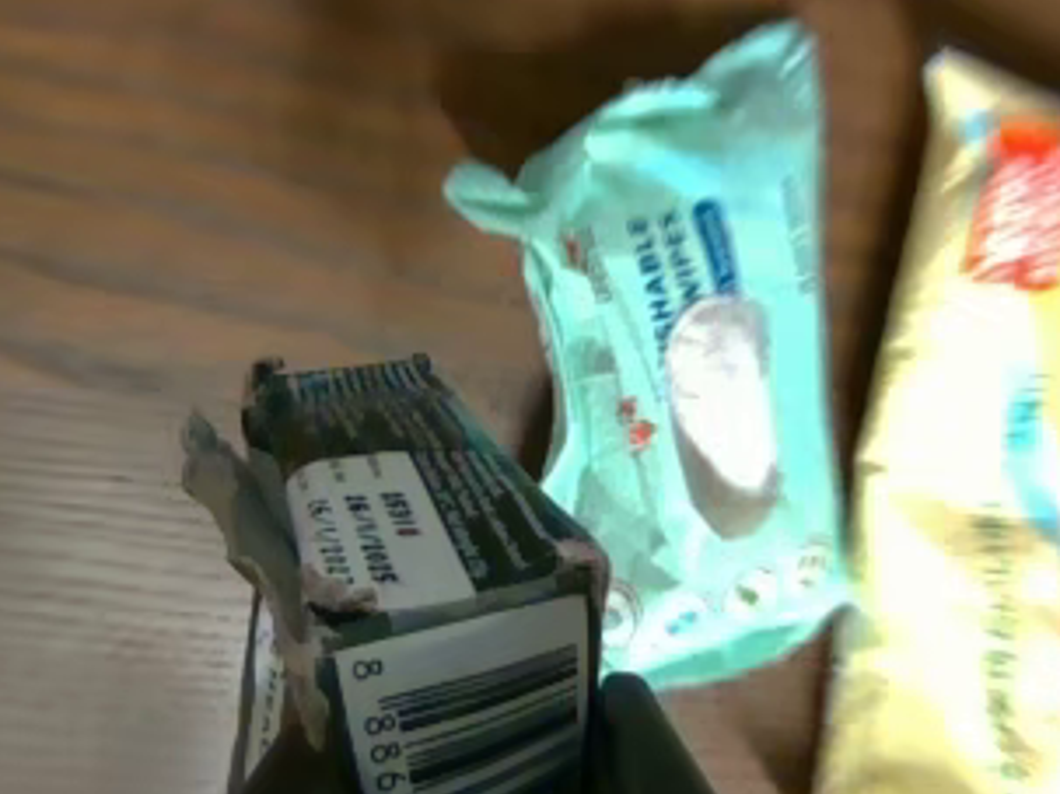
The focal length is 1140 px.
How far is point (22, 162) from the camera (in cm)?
21.5
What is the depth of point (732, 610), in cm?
21.5
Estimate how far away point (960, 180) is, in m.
0.202
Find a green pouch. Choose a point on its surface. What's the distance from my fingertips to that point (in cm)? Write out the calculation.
Where the fingertips would meet: at (435, 750), depth ≈ 9.5 cm
Green pouch: at (662, 222), depth ≈ 19.5 cm
Forward = object depth - fingertip depth = 19.5 - 9.5 = 10.0 cm
Right of the fingertips ≈ 3.8 cm
Down from the fingertips ≈ -5.5 cm
Distance = sqrt(forward^2 + right^2 + down^2) = sqrt(10.0^2 + 3.8^2 + (-5.5)^2) = 12.0 cm
